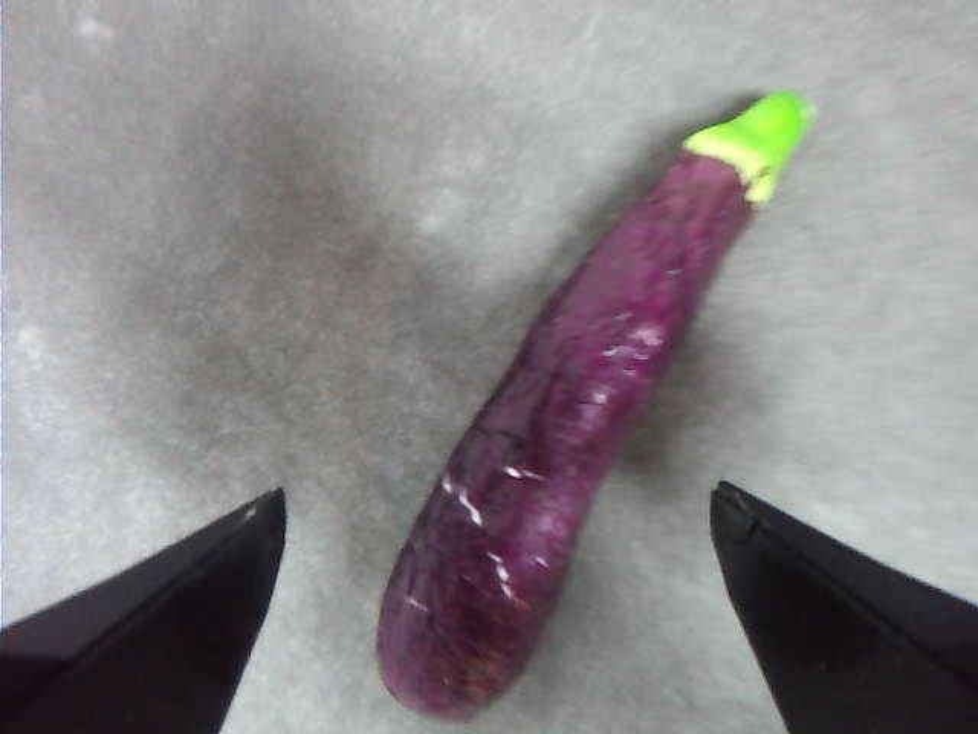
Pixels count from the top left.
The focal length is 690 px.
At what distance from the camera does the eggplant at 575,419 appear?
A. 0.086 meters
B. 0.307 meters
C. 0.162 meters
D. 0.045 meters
C

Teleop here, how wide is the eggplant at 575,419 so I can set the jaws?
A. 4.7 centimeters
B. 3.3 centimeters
B

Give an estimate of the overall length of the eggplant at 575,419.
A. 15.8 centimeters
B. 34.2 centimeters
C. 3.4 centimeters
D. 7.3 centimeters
A

